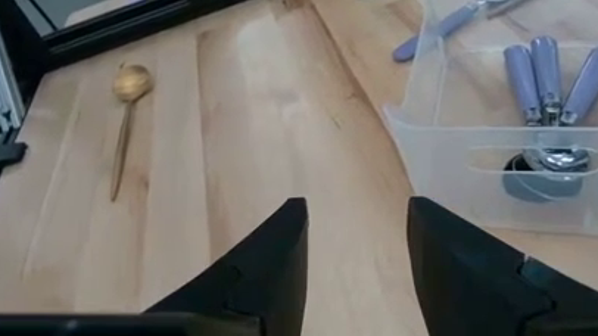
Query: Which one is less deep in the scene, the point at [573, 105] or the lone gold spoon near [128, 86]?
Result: point at [573, 105]
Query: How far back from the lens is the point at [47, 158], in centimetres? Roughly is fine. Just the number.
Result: 45
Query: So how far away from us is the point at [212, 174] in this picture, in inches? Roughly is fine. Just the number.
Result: 14
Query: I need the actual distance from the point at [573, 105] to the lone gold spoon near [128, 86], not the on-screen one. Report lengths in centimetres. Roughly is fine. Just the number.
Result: 39
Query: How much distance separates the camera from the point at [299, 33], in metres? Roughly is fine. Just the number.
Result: 0.48
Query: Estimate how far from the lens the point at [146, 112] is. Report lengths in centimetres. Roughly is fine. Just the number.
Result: 45
